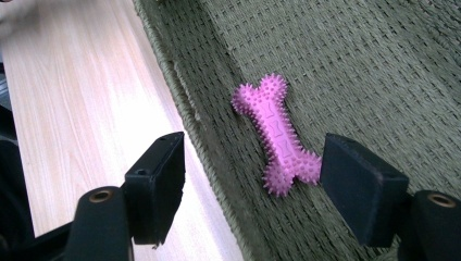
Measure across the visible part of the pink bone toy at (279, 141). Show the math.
Real size ≈ 9.7 cm
Edges: (258, 84), (294, 178)
Apparent size = sqrt((294 - 258)^2 + (178 - 84)^2) = 101 px
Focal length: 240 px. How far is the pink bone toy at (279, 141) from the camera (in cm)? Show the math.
Depth = focal length * real size / apparent size = 240 * 9.7 / 101 = 23.0 cm
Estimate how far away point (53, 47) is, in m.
0.351
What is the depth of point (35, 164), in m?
0.304
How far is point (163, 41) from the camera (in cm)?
17.8
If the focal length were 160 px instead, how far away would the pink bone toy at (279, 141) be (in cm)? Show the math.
Depth = focal length * real size / apparent size = 160 * 9.7 / 101 = 15.4 cm
